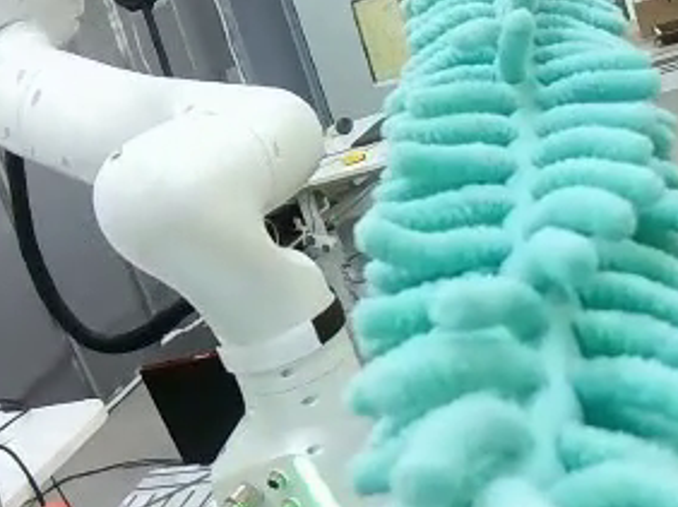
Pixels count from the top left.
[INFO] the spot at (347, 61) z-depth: 19 feet
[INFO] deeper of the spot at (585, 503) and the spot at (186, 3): the spot at (186, 3)
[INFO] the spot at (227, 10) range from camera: 19 feet
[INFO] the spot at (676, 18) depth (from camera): 7 feet
